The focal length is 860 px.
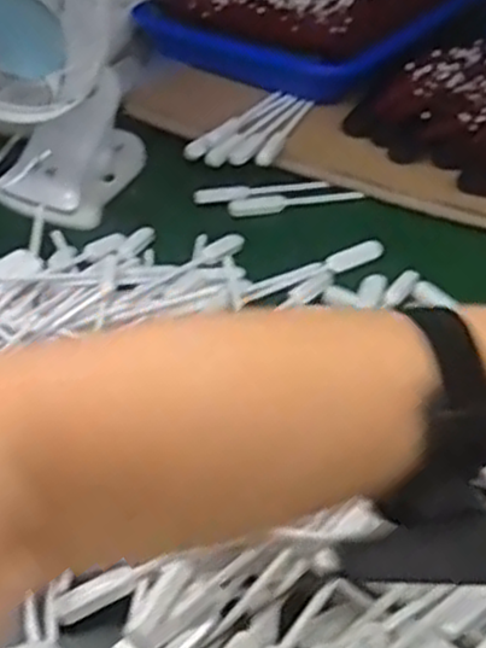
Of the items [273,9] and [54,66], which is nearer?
[54,66]

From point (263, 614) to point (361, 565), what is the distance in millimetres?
122

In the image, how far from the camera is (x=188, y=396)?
0.27 meters

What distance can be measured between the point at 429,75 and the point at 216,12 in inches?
8.85

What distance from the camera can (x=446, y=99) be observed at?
0.74m

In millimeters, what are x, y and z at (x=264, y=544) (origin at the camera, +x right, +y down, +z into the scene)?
(10, 109, 447)

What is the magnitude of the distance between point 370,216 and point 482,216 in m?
0.09

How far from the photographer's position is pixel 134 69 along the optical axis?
803 millimetres

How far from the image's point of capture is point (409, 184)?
0.72 m

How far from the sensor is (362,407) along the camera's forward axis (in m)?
0.28

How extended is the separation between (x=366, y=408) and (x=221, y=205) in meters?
0.46

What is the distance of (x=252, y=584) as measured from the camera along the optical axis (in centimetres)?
44.1

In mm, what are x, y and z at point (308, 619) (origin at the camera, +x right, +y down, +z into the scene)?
(30, 140, 436)

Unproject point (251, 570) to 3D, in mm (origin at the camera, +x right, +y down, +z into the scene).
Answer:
(3, 120, 444)

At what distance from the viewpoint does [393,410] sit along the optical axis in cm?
28.9

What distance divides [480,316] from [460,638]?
0.18 metres

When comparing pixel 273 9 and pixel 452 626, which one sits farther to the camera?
pixel 273 9

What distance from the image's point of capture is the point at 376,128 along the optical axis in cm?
76.0

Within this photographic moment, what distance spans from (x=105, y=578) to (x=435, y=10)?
0.66 m

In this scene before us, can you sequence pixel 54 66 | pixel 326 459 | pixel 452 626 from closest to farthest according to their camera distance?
pixel 326 459, pixel 452 626, pixel 54 66

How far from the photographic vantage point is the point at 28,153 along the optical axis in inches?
29.60

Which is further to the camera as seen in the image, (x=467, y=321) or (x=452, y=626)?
(x=452, y=626)

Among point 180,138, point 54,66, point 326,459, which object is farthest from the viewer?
point 180,138
